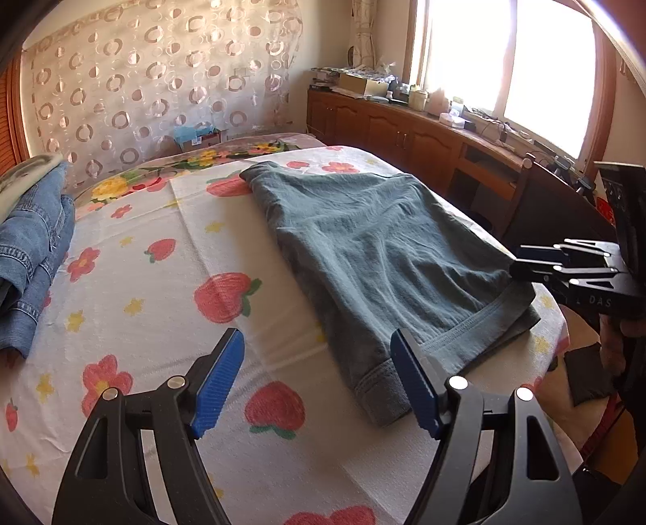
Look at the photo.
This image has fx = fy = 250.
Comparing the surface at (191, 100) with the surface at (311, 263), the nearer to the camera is the surface at (311, 263).
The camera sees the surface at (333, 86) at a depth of 1.7 m.
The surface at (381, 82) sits 1.4 m from the camera.
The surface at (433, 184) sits 1.3 m from the camera.
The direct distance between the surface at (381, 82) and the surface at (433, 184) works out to 0.9 m.
